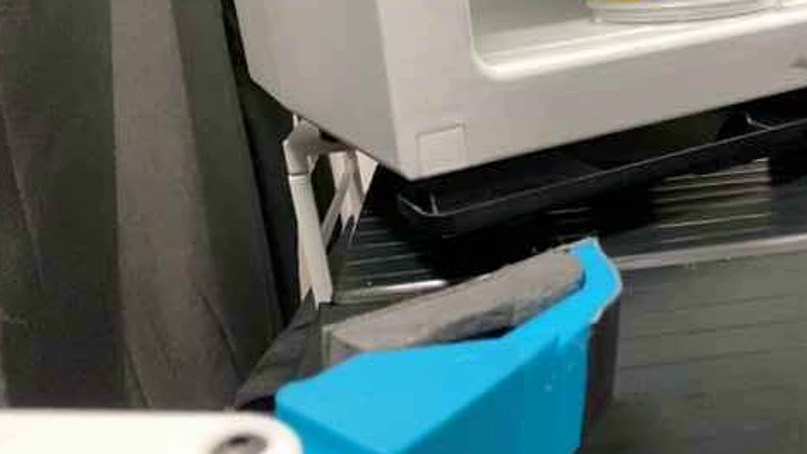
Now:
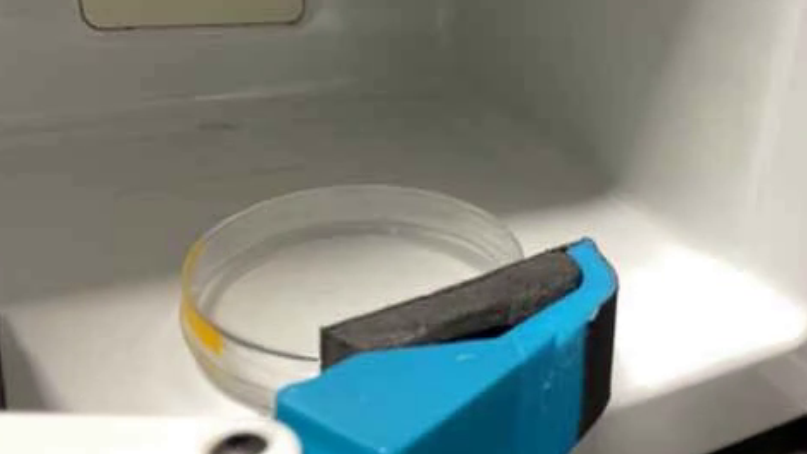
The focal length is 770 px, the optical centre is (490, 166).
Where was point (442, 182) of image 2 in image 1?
out of view
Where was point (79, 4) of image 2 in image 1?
out of view
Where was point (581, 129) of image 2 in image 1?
out of view
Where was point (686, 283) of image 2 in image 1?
out of view
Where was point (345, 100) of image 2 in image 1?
out of view
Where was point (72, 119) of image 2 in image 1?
hidden
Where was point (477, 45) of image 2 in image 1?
out of view
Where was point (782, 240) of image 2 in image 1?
out of view
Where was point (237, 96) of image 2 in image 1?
out of view
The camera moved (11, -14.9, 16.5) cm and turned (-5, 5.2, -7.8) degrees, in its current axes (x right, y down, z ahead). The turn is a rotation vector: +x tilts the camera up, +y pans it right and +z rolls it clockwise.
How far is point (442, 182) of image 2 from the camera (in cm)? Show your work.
Match in image 1: out of view, so can't triangulate
Depth by eye ≈ 34.0 cm
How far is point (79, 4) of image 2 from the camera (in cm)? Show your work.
Match in image 1: out of view, so can't triangulate
Depth by eye ≈ 36.5 cm
